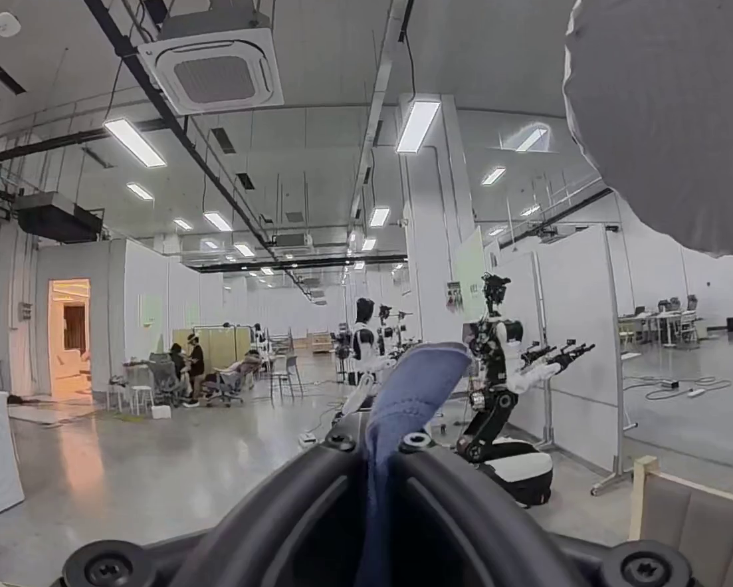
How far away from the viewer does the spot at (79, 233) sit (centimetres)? 586.4 centimetres
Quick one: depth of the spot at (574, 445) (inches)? 102.8 inches
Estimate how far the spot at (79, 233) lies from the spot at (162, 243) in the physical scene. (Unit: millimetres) 2138 millimetres
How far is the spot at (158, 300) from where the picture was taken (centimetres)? 715.5 centimetres
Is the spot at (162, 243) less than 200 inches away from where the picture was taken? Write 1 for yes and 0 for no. 0
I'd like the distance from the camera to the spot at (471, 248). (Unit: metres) 3.753 metres
